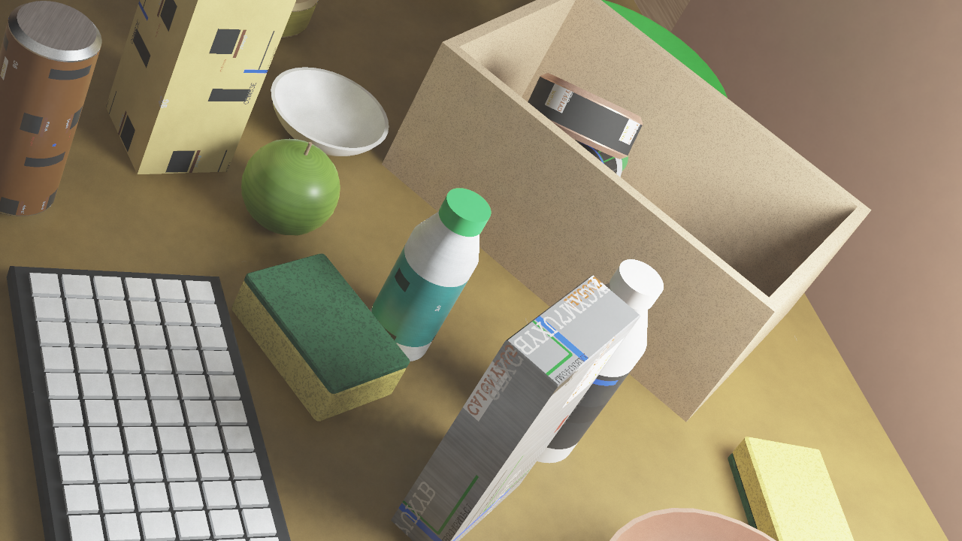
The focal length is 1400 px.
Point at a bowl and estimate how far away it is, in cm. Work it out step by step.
Position in the image: (328, 111)
Edge pixels: (272, 84), (383, 139)
Apparent span = √((383 − 272)² + (139 − 84)²) = 124 px
True span ≈ 9.2 cm
Distance from the camera = focal length × true span ÷ apparent span = 1400 × 9.2 ÷ 124 = 103.9 cm
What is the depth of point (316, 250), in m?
0.970
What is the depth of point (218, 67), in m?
0.907
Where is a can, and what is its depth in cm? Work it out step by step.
Position in the image: (586, 116)
Edge pixels: (532, 91), (634, 140)
Apparent span = √((634 − 532)² + (140 − 91)²) = 113 px
True span ≈ 8.4 cm
Distance from the camera = focal length × true span ÷ apparent span = 1400 × 8.4 ÷ 113 = 104.1 cm
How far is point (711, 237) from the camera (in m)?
1.159
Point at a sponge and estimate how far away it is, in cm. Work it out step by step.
Position in the image: (319, 335)
Edge pixels: (269, 267), (371, 401)
Apparent span = √((371 − 269)² + (401 − 267)²) = 168 px
True span ≈ 10.7 cm
Distance from the camera = focal length × true span ÷ apparent span = 1400 × 10.7 ÷ 168 = 89.2 cm
